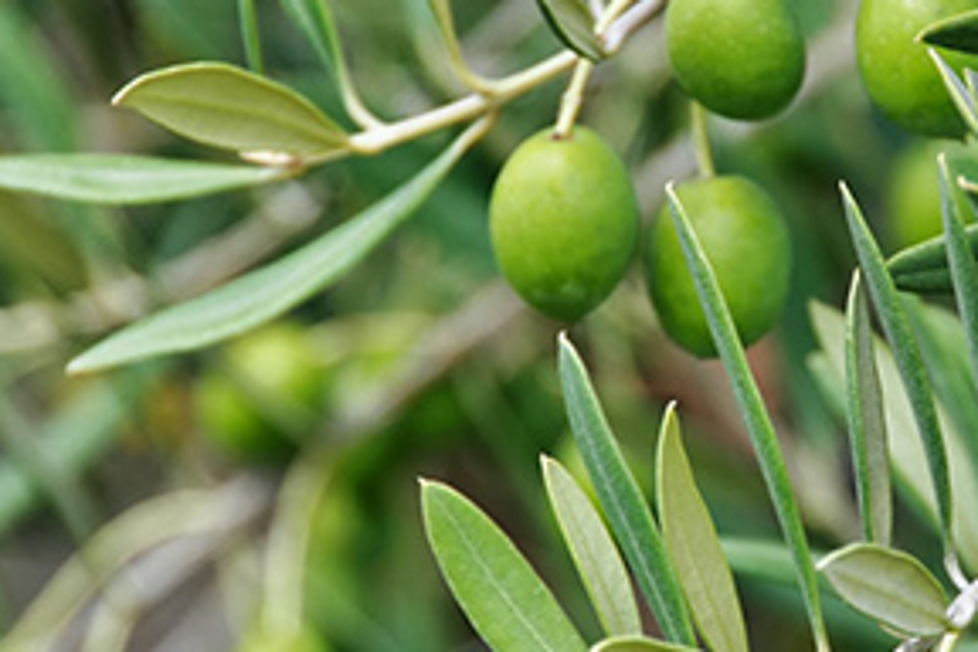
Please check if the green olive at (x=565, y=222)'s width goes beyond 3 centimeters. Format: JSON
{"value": false}

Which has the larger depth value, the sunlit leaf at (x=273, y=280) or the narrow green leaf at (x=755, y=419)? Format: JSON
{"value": "sunlit leaf"}

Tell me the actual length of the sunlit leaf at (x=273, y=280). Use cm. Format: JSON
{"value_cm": 6.1}

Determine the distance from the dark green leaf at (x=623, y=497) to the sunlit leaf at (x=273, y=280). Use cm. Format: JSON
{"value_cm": 7.4}

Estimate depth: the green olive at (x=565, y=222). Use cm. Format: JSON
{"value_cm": 34.4}

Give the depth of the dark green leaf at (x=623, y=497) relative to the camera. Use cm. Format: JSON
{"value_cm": 32.1}

